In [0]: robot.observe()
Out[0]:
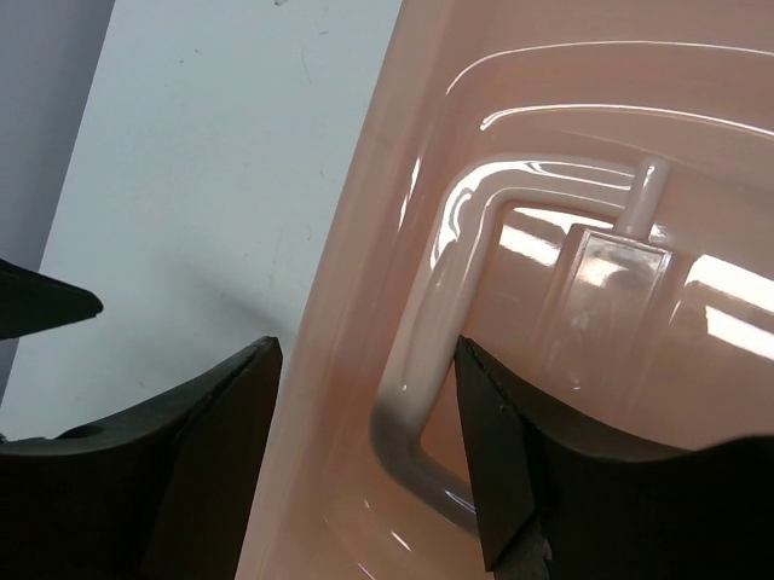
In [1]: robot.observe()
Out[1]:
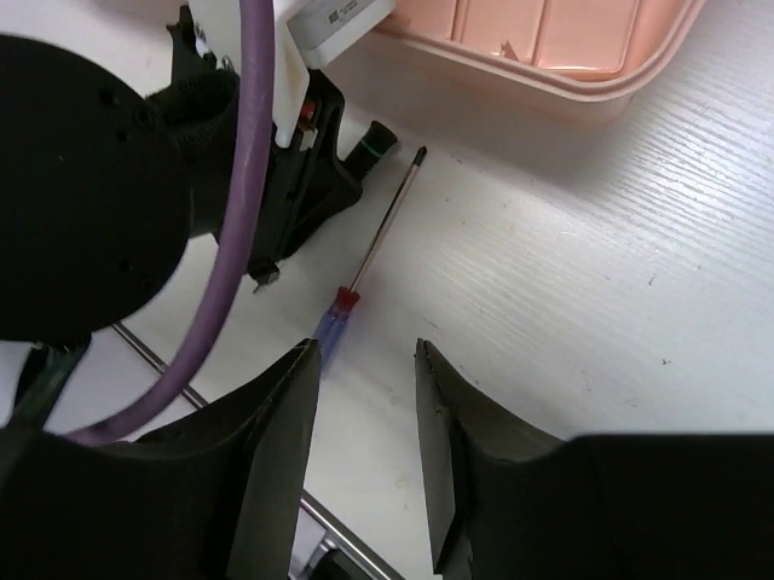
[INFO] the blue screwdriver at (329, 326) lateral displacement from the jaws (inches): left by 1.2
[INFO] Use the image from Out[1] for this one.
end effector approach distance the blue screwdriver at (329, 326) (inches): 3.8
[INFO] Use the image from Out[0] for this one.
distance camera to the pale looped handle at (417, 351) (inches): 5.8
